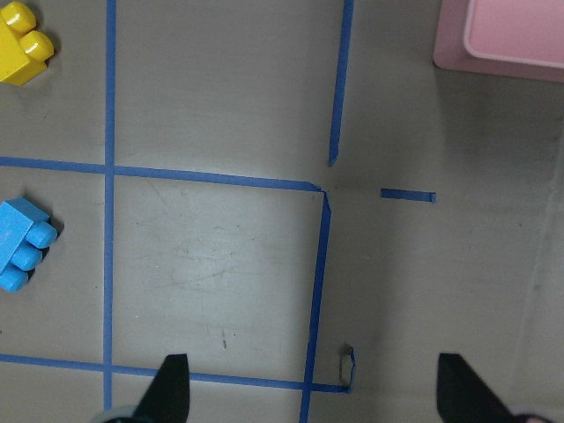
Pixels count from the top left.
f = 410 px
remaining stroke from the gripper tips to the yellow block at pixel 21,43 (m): 0.257
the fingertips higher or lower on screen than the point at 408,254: lower
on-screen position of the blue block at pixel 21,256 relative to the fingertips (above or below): above
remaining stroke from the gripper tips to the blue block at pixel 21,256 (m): 0.274
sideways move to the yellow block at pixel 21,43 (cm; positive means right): -27.0
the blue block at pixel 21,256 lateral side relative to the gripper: left
